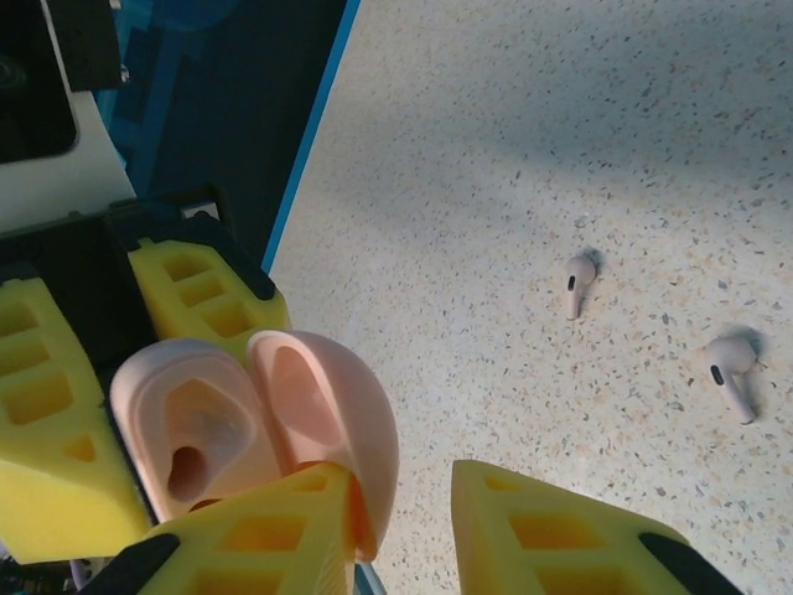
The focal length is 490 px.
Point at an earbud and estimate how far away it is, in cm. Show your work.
Position in the image: (731, 356)
Edge pixels: (731, 337), (731, 409)
Span in the image = 409 - 337 = 72 px
Physical span ≈ 2.7 cm
Depth = focal length · physical span / span in the image = 490 · 2.7 / 72 = 18.4 cm
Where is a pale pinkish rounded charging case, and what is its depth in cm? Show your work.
Position in the image: (213, 428)
Edge pixels: (110, 403), (397, 458)
Span in the image = √((397 - 110)² + (458 - 403)²) = 292 px
Physical span ≈ 4.9 cm
Depth = focal length · physical span / span in the image = 490 · 4.9 / 292 = 8.2 cm
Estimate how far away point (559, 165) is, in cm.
28.4
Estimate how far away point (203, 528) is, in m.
0.065
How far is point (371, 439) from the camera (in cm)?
7.9
